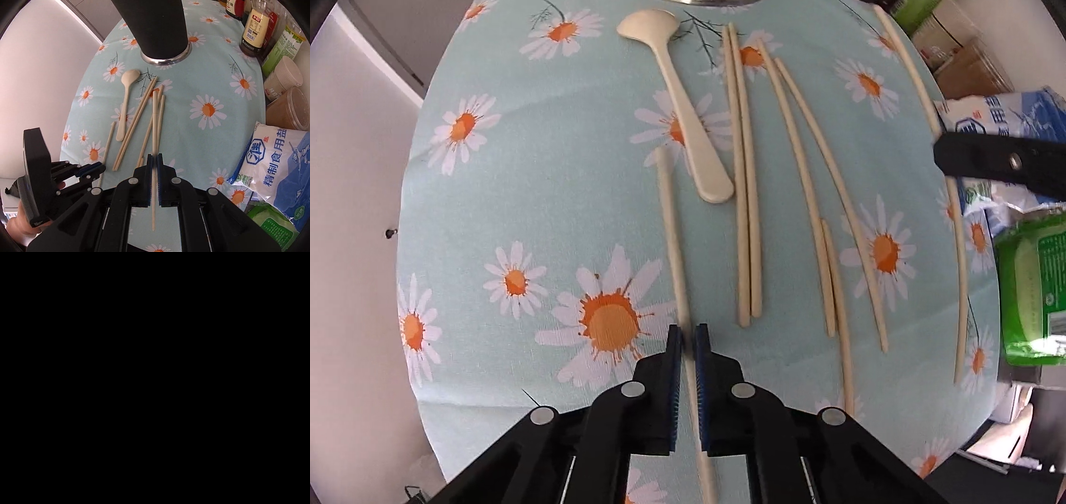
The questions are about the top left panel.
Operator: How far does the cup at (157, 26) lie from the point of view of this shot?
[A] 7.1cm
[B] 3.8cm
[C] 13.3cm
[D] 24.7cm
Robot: [C] 13.3cm
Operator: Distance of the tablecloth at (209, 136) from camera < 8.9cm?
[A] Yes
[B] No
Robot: [B] No
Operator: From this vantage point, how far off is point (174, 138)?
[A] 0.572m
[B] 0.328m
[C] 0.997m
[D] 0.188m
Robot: [D] 0.188m
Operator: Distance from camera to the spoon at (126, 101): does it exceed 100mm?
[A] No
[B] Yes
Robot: [B] Yes
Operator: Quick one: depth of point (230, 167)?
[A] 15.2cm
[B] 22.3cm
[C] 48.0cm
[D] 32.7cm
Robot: [A] 15.2cm
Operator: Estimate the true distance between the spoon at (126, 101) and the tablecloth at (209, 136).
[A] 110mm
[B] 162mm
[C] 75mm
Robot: [B] 162mm
